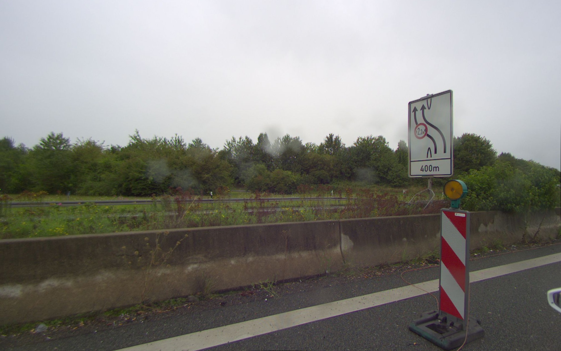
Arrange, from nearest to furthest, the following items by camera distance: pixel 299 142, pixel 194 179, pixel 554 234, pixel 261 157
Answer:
pixel 554 234 < pixel 194 179 < pixel 261 157 < pixel 299 142

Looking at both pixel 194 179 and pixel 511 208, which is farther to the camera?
pixel 194 179

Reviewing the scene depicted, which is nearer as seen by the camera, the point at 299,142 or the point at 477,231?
the point at 477,231

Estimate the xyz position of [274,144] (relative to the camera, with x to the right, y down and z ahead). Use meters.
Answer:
(-1.89, -7.27, 65.50)

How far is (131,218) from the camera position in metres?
4.80

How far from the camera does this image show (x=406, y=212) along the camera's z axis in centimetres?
611

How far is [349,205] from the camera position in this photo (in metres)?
5.46

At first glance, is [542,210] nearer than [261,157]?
Yes

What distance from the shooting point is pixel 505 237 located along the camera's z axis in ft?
22.7

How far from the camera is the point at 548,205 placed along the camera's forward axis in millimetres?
7798

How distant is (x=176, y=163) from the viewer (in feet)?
110

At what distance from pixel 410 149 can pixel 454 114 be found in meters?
1.34

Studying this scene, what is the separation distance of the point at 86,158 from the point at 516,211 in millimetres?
41764

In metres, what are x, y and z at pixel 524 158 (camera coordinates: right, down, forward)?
(58.09, -4.54, 69.21)

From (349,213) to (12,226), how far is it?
5.15 metres

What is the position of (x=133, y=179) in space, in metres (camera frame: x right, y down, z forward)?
(-15.98, 0.19, 30.91)

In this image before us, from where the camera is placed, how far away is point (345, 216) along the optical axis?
18.2 ft

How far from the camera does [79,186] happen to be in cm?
3469

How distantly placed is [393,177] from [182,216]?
5867cm

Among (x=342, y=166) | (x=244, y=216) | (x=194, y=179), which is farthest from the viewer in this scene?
(x=342, y=166)

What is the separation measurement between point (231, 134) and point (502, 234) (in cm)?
6247

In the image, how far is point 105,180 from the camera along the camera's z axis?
1269 inches

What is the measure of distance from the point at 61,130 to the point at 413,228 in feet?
140
